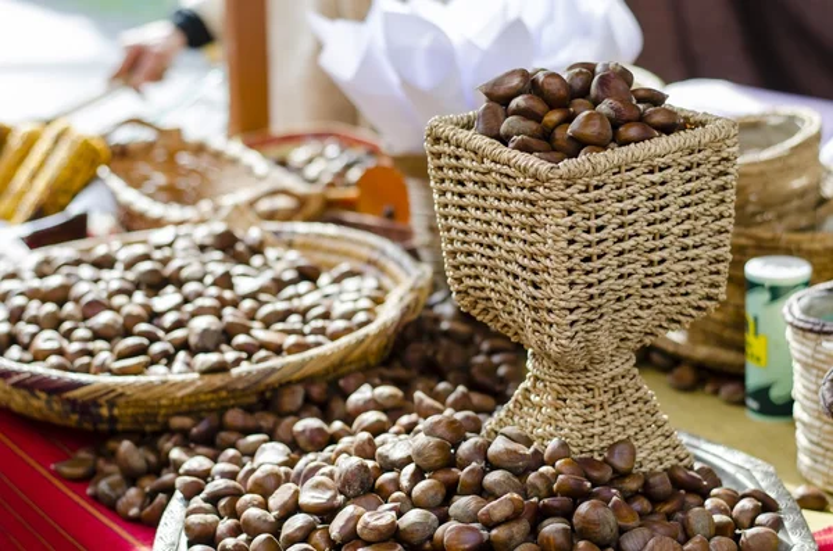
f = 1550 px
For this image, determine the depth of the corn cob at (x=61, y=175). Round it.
About 1.9 metres.
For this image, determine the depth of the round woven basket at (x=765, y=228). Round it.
About 1.4 metres.
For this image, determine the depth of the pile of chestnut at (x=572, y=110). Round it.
About 1.1 metres.
